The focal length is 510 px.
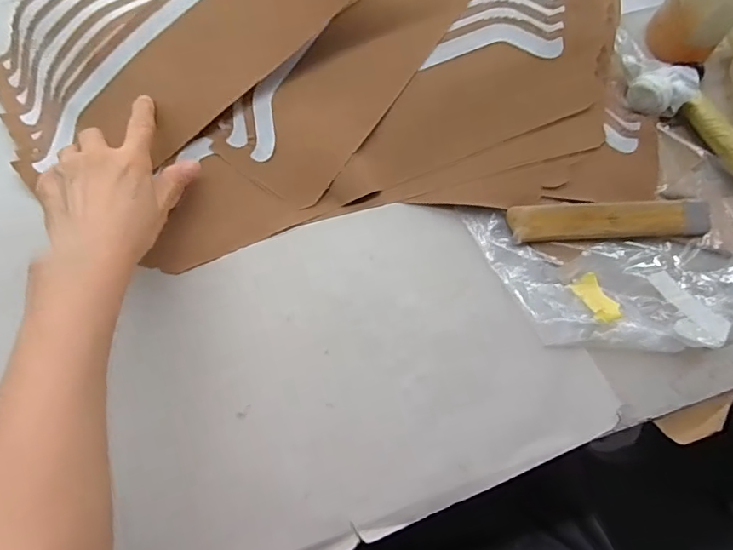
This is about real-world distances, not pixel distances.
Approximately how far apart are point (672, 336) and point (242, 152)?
1.237ft

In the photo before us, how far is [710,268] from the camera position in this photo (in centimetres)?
43.3

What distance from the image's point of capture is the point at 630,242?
1.432 feet

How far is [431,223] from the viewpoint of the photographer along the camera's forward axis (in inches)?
17.22

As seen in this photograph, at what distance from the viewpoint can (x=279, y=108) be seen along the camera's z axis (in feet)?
1.42

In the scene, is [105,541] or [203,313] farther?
[203,313]

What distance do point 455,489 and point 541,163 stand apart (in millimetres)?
283

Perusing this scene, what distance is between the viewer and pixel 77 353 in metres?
0.28

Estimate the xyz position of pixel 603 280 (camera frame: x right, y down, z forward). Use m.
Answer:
(0.198, 0.005, 0.424)

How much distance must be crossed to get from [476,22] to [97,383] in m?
0.41

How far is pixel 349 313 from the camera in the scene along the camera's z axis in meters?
0.41

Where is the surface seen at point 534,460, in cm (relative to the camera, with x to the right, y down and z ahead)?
(12.4, 13.7, 37.1)

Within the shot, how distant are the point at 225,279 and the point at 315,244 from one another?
7.8 centimetres

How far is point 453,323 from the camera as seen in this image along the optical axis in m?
0.42

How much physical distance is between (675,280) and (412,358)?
22.9cm

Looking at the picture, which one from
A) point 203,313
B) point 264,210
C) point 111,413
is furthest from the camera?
point 264,210

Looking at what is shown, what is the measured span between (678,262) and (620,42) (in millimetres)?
231

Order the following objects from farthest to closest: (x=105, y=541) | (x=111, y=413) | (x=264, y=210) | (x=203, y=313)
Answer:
(x=264, y=210) → (x=203, y=313) → (x=111, y=413) → (x=105, y=541)

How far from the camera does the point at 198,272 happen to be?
40.8 cm

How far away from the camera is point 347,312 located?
41.1 cm

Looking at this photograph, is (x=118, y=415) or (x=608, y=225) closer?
(x=118, y=415)

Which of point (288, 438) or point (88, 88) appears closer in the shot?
point (288, 438)

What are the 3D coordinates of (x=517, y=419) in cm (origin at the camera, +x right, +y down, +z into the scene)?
(11.5, 11.0, 38.6)
